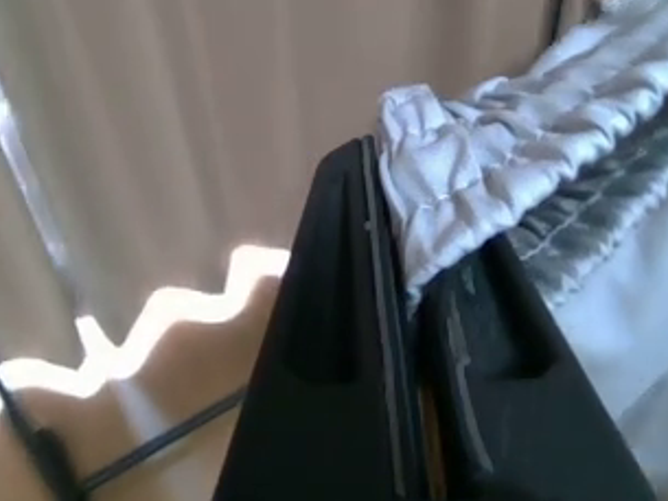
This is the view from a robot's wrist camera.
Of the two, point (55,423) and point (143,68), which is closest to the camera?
Point (143,68)

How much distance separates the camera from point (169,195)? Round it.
103cm

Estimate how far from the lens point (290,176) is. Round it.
114cm

